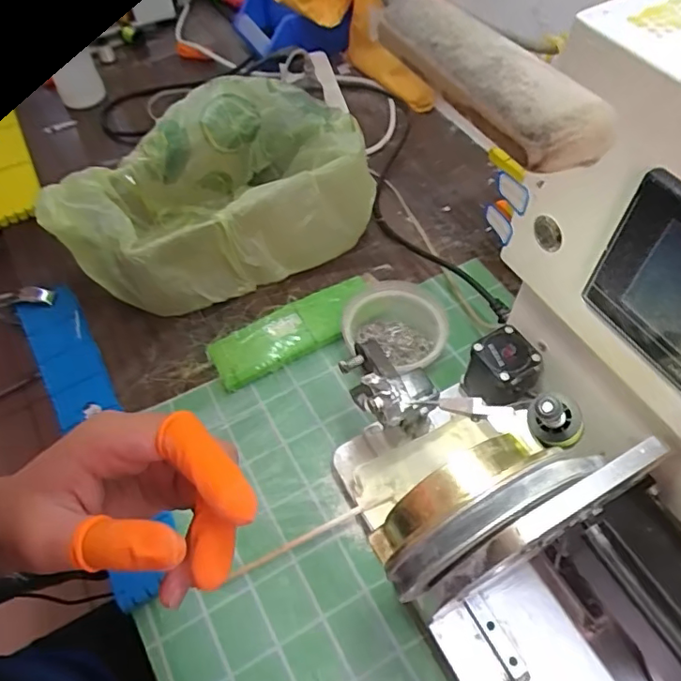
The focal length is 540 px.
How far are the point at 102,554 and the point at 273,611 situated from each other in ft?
0.768

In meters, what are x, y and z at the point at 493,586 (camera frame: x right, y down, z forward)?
(0.114, 0.182, 0.400)

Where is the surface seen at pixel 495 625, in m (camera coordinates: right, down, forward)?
(0.111, 0.204, 0.386)

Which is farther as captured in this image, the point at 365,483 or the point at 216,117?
the point at 216,117

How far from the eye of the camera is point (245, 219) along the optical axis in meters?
0.543

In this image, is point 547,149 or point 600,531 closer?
point 547,149

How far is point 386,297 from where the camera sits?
533 mm

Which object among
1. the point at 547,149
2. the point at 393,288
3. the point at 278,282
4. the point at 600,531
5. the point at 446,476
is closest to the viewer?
the point at 547,149

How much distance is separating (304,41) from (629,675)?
2.867 feet

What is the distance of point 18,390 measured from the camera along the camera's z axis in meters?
1.434

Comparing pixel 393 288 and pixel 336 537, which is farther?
pixel 393 288

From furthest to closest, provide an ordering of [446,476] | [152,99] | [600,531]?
1. [152,99]
2. [600,531]
3. [446,476]

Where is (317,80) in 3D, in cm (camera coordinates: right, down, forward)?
(-3.3, -37.6, 78.0)

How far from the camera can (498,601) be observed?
1.294ft

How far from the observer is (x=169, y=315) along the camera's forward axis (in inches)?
23.08

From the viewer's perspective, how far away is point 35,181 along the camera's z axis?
2.216 feet

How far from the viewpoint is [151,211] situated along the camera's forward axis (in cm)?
62.7

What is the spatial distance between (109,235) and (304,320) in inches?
8.31

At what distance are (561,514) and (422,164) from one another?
1.878 feet

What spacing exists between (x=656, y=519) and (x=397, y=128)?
60.5 centimetres

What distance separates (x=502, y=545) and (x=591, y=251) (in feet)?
0.512

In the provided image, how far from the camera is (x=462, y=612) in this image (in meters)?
0.392

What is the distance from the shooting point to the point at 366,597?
1.390ft
